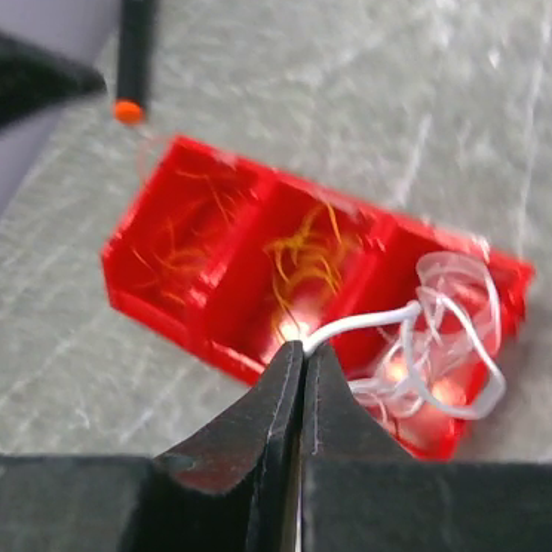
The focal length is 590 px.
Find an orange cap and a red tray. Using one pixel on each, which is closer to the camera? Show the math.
Orange cap: at (128, 112), depth ≈ 68.1 cm
Red tray: at (220, 293), depth ≈ 50.3 cm
Compare the depths: 50.3 < 68.1
Closer to the camera: red tray
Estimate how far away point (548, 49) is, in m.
0.57
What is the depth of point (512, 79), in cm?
57.2
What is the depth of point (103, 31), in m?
0.81
